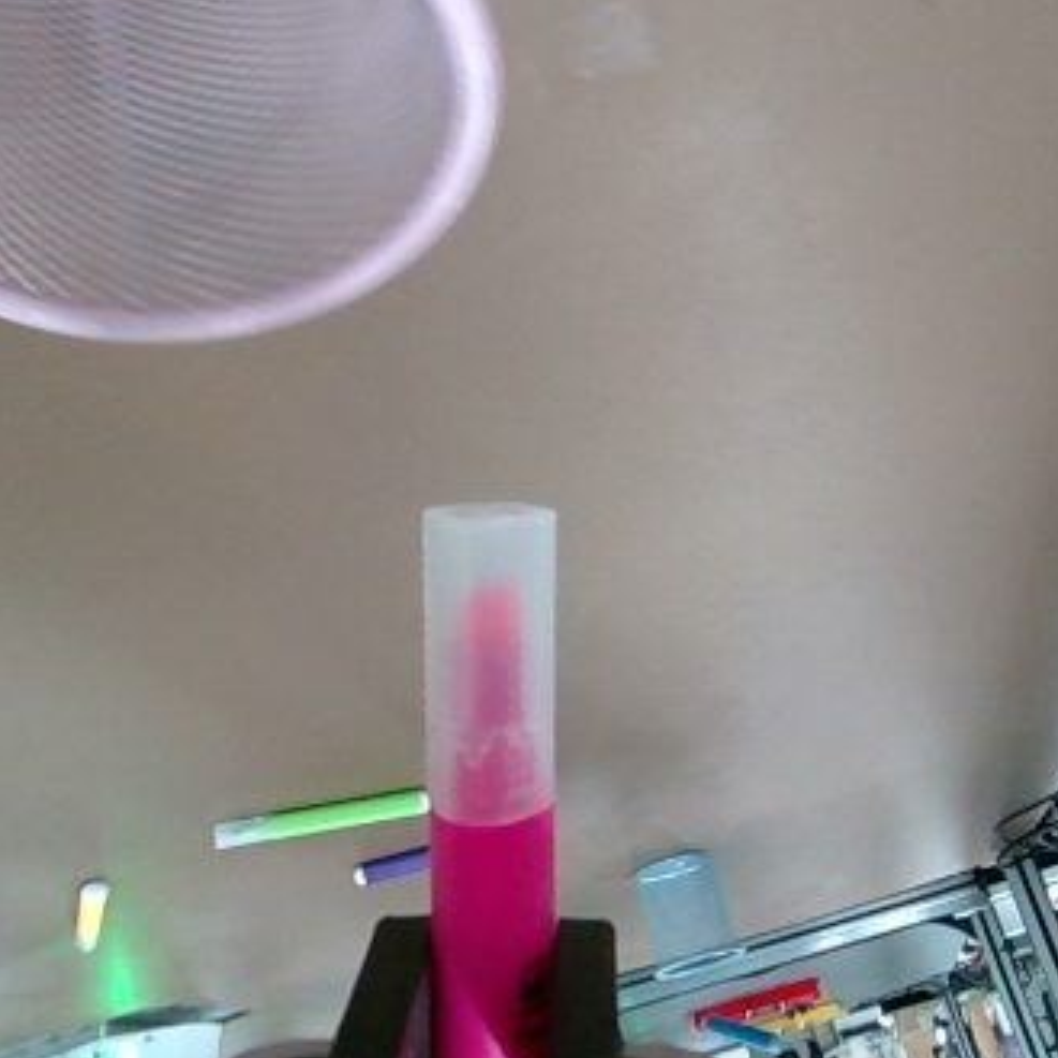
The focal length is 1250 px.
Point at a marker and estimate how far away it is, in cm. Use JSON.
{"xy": [493, 795], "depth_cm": 14.4}
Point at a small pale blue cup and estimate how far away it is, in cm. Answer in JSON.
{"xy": [680, 908], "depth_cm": 132.4}
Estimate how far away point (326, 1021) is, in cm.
153.7
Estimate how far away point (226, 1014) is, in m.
1.311
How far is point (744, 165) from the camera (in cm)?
34.9
